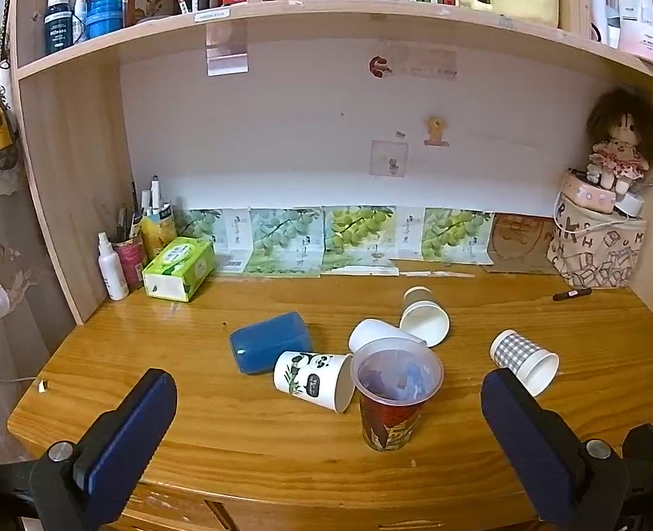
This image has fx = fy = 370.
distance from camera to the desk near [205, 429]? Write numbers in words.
Fifteen inches.
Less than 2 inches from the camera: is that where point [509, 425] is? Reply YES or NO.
NO.
